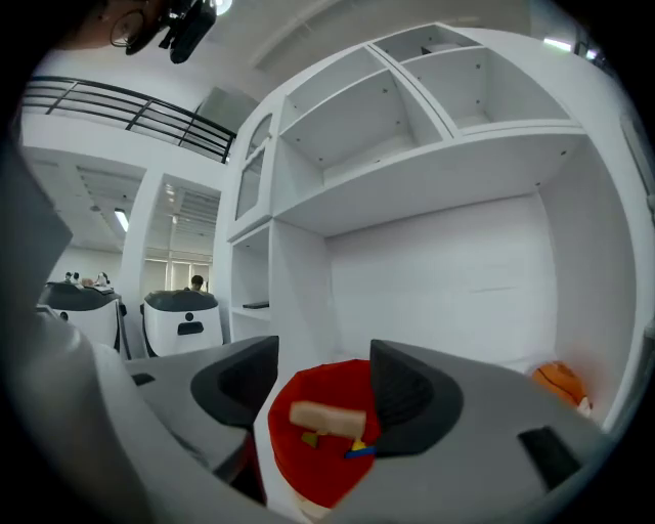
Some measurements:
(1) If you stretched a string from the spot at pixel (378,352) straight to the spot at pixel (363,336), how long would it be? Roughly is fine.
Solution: 16 in.
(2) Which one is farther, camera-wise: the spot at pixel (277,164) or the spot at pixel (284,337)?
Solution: The spot at pixel (277,164).
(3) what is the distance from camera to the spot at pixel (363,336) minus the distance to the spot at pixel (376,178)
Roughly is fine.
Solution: 8 in.
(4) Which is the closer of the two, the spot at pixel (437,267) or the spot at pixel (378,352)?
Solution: The spot at pixel (378,352).
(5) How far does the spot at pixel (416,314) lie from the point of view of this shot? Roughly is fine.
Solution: 14 in.
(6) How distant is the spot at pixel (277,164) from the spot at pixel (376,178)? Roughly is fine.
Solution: 12 in.
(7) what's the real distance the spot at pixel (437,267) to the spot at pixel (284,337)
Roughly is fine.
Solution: 16 in.
